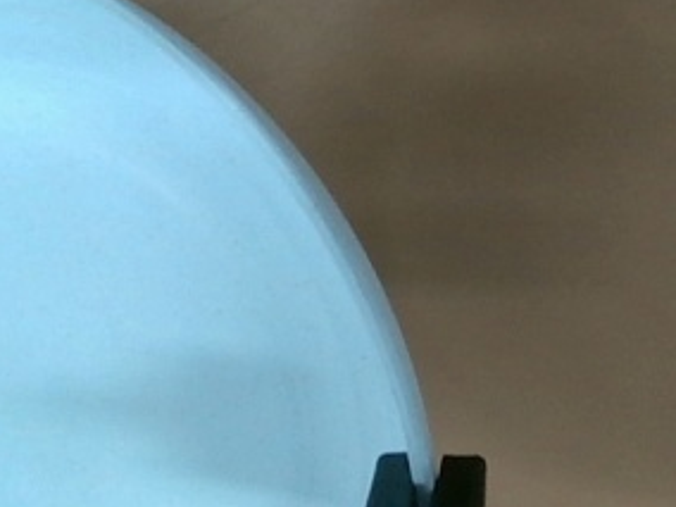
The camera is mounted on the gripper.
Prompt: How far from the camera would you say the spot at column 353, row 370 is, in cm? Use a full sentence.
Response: Measured from the camera, the spot at column 353, row 370 is 18 centimetres away.

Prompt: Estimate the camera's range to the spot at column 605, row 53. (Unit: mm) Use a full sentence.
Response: In this image, the depth of the spot at column 605, row 53 is roughly 273 millimetres.

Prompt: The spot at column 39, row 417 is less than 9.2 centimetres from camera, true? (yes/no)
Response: No

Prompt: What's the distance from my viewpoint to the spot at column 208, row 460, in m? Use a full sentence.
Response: From where the picture was taken, the spot at column 208, row 460 is about 0.21 metres away.

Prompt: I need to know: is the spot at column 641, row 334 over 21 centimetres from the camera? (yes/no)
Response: Yes

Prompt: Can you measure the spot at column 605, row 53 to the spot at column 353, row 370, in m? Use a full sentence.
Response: The real-world distance between the spot at column 605, row 53 and the spot at column 353, row 370 is approximately 0.15 metres.

